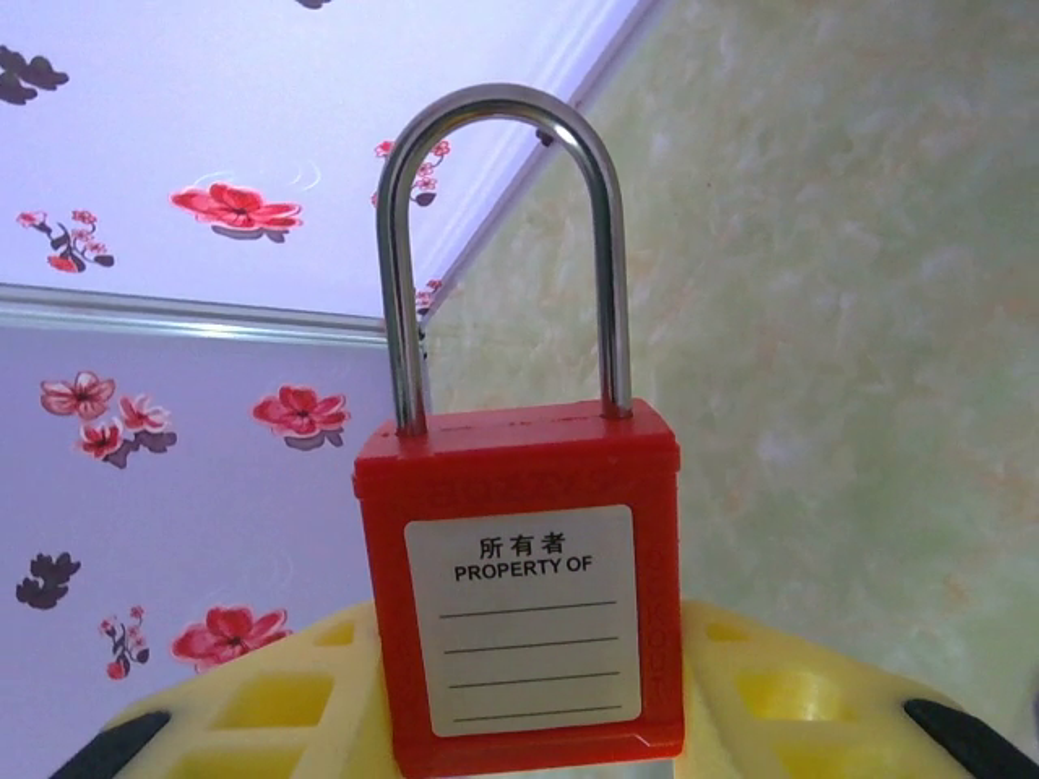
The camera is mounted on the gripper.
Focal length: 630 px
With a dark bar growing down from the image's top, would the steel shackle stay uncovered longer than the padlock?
no
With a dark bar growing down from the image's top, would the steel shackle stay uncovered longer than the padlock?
no
